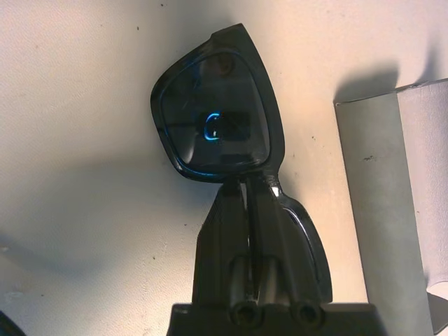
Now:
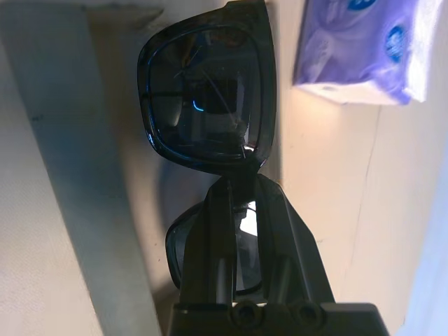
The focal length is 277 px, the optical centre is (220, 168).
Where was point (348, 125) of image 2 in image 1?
out of view
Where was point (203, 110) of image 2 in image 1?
moved
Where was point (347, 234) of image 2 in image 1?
out of view
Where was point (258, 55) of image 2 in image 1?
moved
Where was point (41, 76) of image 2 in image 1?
[346, 133]
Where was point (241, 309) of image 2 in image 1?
on the gripper
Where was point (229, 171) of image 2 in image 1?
moved
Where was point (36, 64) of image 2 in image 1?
[344, 126]
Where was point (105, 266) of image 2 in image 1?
[374, 268]
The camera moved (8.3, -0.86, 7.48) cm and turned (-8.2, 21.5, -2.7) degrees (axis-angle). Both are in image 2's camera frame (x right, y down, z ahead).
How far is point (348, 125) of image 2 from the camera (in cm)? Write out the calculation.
In image 1: out of view, so can't triangulate
Estimated depth ≈ 28.4 cm
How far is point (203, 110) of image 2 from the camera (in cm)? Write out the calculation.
In image 1: it moved, so can't triangulate
Estimated depth ≈ 11.3 cm
